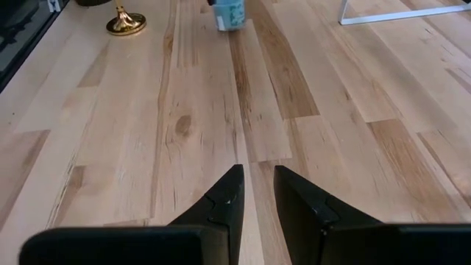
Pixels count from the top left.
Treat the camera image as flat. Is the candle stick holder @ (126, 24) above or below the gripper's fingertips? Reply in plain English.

The candle stick holder @ (126, 24) appears above the gripper's fingertips in the camera image.

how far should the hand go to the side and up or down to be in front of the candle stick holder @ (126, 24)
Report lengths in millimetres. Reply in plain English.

Needs 206 mm to the left and 91 mm up to point at the candle stick holder.

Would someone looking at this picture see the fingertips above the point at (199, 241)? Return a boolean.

True.

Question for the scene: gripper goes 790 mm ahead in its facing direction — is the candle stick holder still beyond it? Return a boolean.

False

